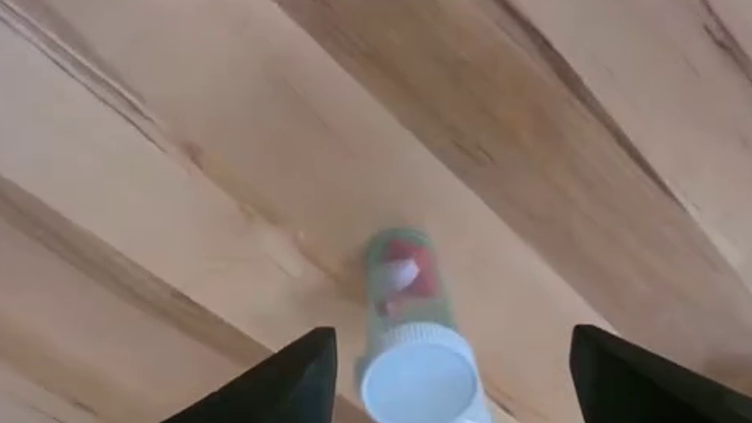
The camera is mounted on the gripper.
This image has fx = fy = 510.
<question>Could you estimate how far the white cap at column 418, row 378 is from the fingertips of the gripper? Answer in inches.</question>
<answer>About 0.5 in.</answer>
